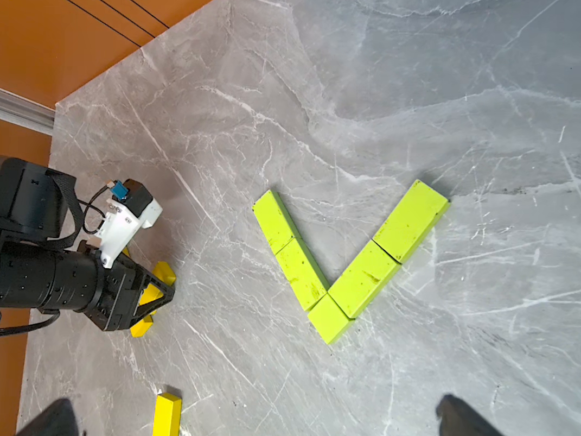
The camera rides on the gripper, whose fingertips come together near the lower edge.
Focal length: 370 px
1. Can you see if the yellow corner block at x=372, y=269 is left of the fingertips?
nope
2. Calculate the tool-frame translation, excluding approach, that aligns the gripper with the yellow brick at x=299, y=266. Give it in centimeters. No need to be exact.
right: 4, down: 12
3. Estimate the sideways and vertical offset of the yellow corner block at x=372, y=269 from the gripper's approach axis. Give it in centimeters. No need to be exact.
right: 10, down: 9
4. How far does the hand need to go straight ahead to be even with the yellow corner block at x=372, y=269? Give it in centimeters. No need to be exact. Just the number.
20
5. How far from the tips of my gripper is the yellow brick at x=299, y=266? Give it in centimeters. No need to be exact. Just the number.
26
